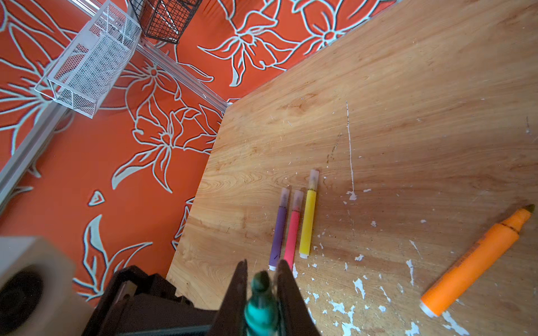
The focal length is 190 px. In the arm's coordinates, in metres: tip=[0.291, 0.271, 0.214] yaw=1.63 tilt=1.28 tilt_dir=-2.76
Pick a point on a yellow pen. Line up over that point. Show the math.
Yellow pen: pixel (308, 221)
Going straight down, the gripper lands at: (395, 296)
Offset right in the image ≈ -0.081 m
Offset up in the image ≈ 0.099 m
Image right, in the arm's axes = (cos(yaw), sin(yaw)) = (cos(1.63), sin(1.63)) = (-0.059, 0.998)
Image up, in the arm's axes = (-sin(yaw), cos(yaw)) = (-0.998, -0.059)
Move = offset right × image right + offset up × image up = -0.081 × (-0.059, 0.998) + 0.099 × (-0.998, -0.059) = (-0.094, -0.087) m
Target = tip + move = (0.291, 0.271) + (-0.094, -0.087) = (0.197, 0.184) m
Distance to move = √((-0.094)² + (-0.087)²) = 0.128 m
Lined up already (within 0.02 m)? 0.128 ≥ 0.02, so no
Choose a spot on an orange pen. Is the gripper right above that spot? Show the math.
Orange pen: pixel (477, 256)
Going straight down, the gripper lands at: (395, 296)
Offset right in the image ≈ 0.078 m
Offset up in the image ≈ 0.021 m
Image right, in the arm's axes = (cos(yaw), sin(yaw)) = (cos(1.63), sin(1.63)) = (-0.059, 0.998)
Image up, in the arm's axes = (-sin(yaw), cos(yaw)) = (-0.998, -0.059)
Move = offset right × image right + offset up × image up = 0.078 × (-0.059, 0.998) + 0.021 × (-0.998, -0.059) = (-0.026, 0.077) m
Target = tip + move = (0.291, 0.271) + (-0.026, 0.077) = (0.265, 0.348) m
Distance to move = √((-0.026)² + 0.077²) = 0.081 m
Lined up (within 0.02 m)? 0.081 ≥ 0.02, so no
